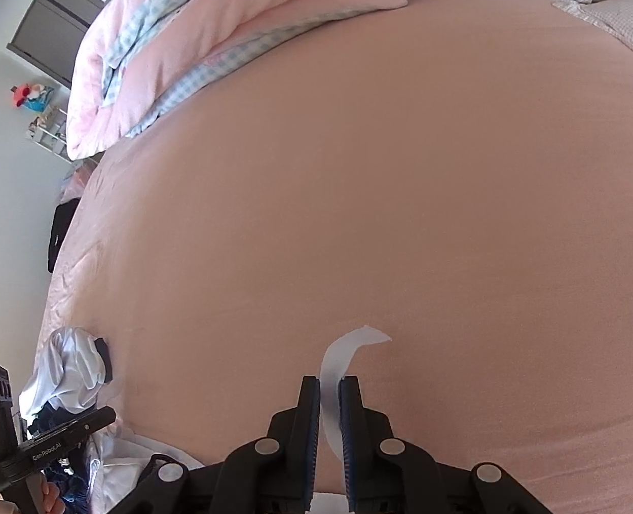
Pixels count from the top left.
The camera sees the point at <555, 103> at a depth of 17.0 cm.
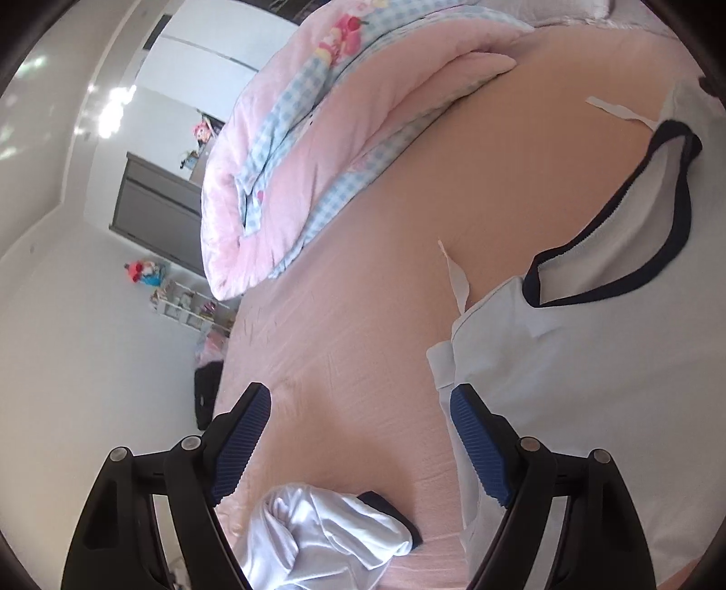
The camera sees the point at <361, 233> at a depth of 47.7 cm.
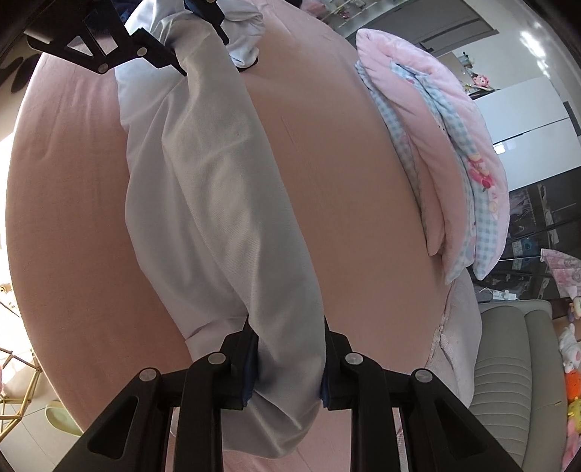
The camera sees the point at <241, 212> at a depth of 8.5 cm.
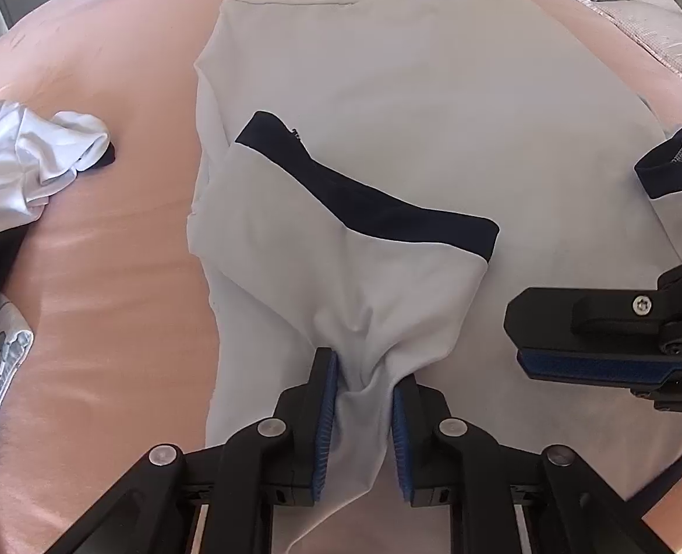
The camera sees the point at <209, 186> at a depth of 12.6 cm.
